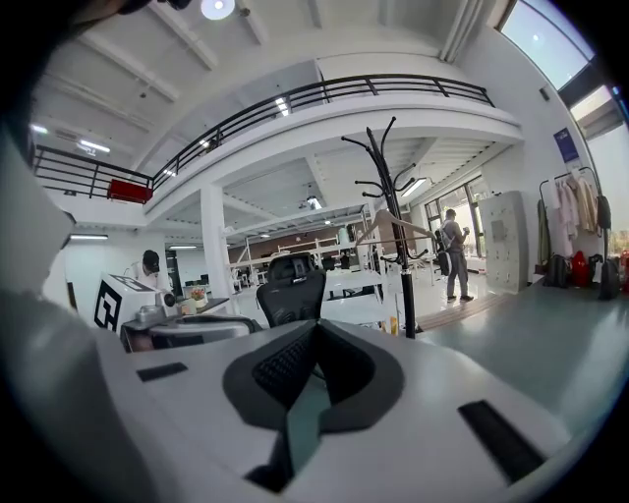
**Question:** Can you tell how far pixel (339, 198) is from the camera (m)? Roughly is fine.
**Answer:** 3.7

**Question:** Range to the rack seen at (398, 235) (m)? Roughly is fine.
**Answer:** 0.6

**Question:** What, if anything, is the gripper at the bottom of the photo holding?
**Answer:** Nothing visible

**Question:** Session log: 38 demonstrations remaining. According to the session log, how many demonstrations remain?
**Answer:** 38 demonstrations

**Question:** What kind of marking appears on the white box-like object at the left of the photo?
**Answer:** A bold black geometric marking

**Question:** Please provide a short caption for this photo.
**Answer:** Gripper view of a bright two-level workspace

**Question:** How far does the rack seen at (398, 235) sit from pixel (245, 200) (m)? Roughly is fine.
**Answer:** 3.6

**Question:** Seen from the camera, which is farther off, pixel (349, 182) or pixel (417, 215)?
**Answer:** pixel (417, 215)

